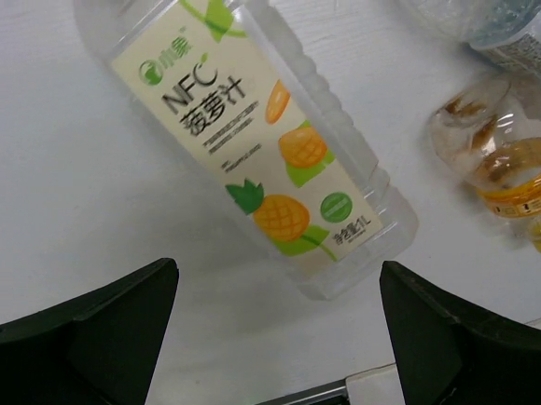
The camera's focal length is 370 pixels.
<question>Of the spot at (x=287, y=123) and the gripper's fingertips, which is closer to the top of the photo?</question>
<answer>the spot at (x=287, y=123)</answer>
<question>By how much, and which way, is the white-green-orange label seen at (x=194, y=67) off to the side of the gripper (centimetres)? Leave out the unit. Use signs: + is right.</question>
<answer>-3.4</answer>
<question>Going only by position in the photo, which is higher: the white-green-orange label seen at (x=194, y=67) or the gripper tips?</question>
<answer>the white-green-orange label seen at (x=194, y=67)</answer>
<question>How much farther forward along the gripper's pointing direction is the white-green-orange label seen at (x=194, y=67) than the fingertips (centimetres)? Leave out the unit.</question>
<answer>6.3</answer>
